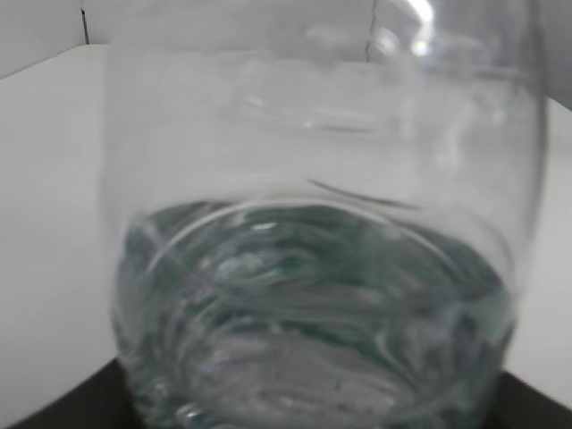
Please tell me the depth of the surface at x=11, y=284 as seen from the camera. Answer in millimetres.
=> The camera is 207 mm from the surface at x=11, y=284.
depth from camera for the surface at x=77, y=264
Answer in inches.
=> The depth is 8.7 in.
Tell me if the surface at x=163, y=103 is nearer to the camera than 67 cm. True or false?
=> true
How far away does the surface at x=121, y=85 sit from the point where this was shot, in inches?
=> Around 17.8 in.
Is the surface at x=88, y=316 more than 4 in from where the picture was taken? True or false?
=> true
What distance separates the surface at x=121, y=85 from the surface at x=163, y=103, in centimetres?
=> roughly 7.9 cm
